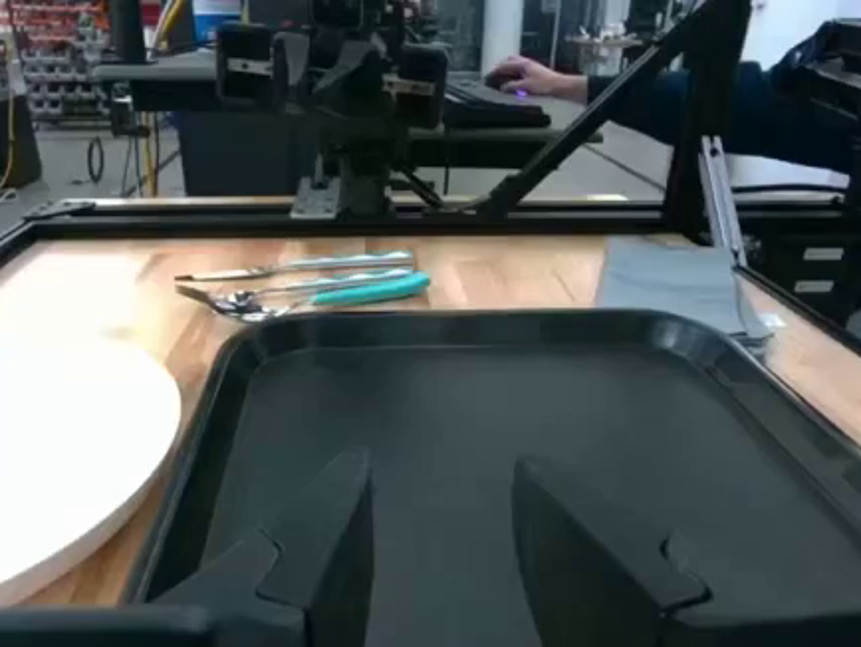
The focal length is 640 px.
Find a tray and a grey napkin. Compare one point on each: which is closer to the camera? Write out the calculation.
Tray: at (615, 393), depth ≈ 40.0 cm
Grey napkin: at (673, 278), depth ≈ 56.9 cm
Compare the depths: 40.0 < 56.9
Answer: tray
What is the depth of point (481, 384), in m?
0.416
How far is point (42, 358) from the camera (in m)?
0.441
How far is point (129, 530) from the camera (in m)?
0.308
